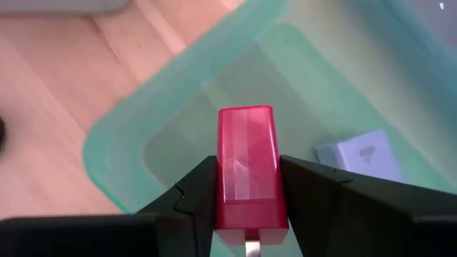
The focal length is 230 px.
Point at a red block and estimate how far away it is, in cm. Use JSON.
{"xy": [251, 215], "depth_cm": 8.3}
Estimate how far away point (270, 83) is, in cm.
18.7
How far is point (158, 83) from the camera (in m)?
0.172
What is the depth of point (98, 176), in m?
0.155
